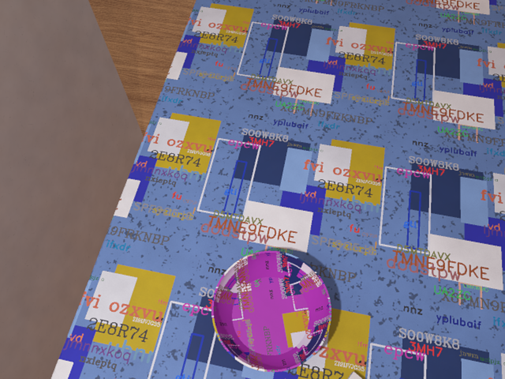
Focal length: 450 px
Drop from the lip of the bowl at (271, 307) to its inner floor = 2.6 cm
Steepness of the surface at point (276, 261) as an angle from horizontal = 63°
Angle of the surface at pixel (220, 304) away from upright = 27°
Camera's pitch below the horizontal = 63°
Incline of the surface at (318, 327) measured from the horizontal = 59°
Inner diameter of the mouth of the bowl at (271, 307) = 9.4 cm
